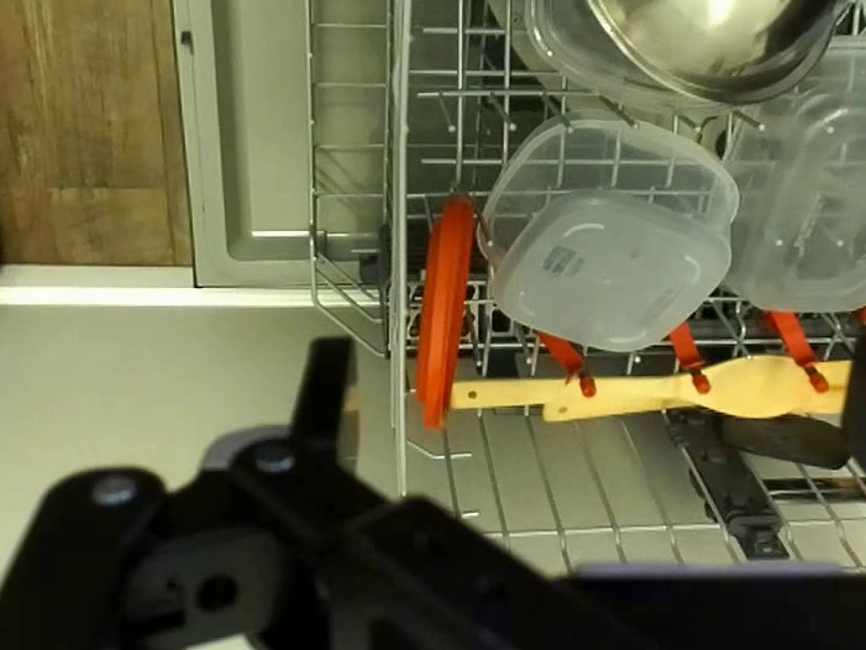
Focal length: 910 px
Teleop here, how wide is the container located at (612, 202) so I can set the jaws? No need to be exact. Don't use digits.
Answer:
Sixteen centimetres
Depth to the rack located at (578, 492), please. No need to be exact. Don't use digits.
Answer:
Seventy-one centimetres
